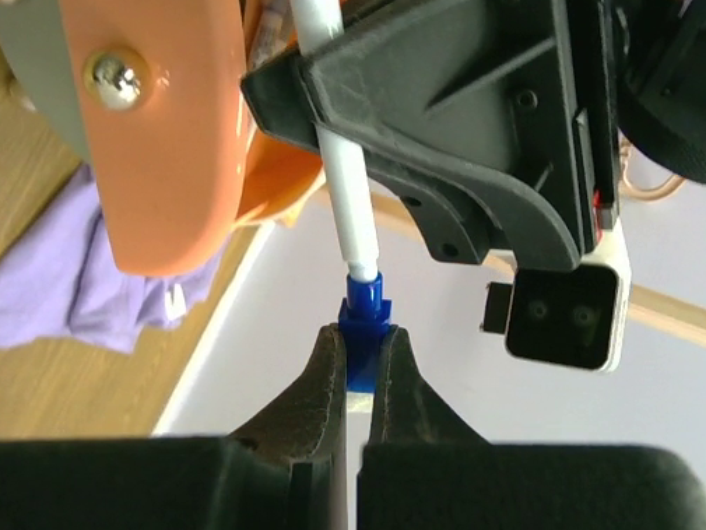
| measured depth of pixel (506, 21) (centimeters) | 15 |
| depth separation pixel (647, 140) to pixel (661, 295) (centimeters) | 20 |
| point-to-point distance pixel (647, 140)–pixel (661, 295) (centimeters) | 25 |
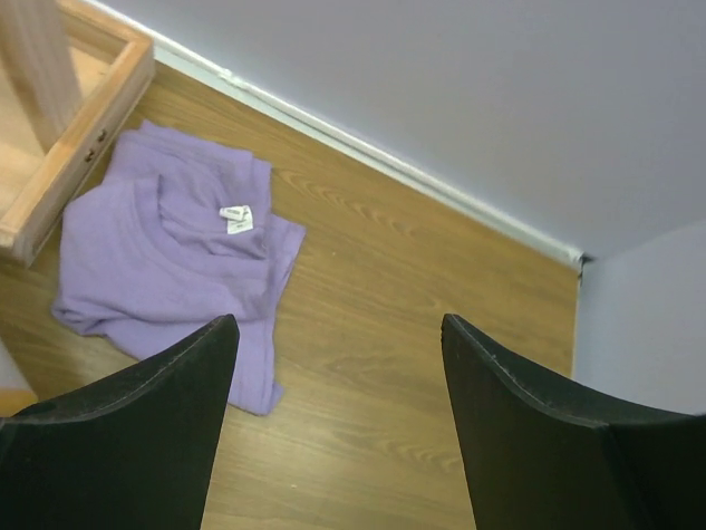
| measured depth of pixel (375, 212) (centimeters) | 51 |
| depth separation pixel (302, 355) to pixel (367, 188) (centimeters) | 9 |
| point-to-point distance pixel (83, 398)–pixel (291, 235) (centimeters) | 38 |
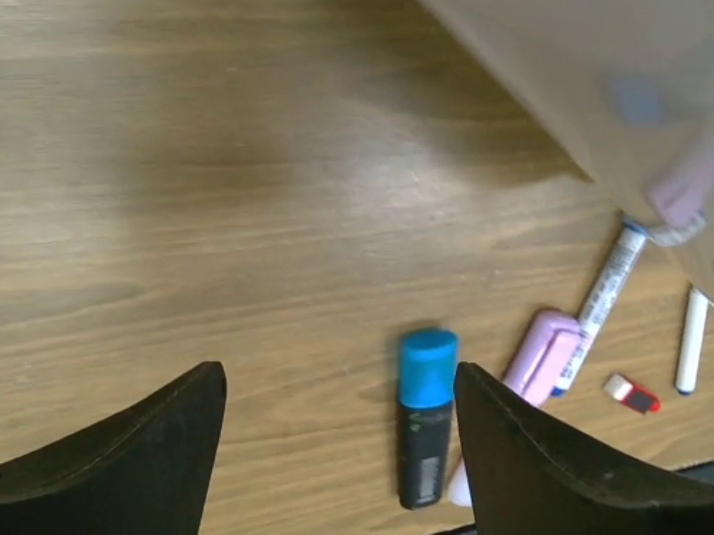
| measured depth of pixel (469, 280) (centimeters) | 25 |
| depth separation pixel (488, 248) to pixel (608, 317) (centimeters) | 4 |
| point-to-point distance pixel (244, 58)–pixel (660, 413) (centimeters) | 31 |
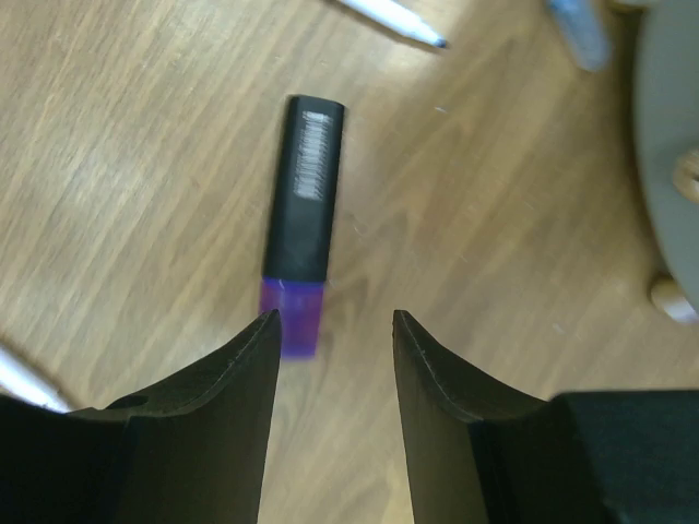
| measured depth of pixel (94, 389) (centimeters) | 18 |
| depth separation pixel (422, 348) to pixel (117, 146) (centimeters) | 6 |
| point-to-point distance pixel (264, 110)–pixel (386, 329) (centimeters) | 11 |
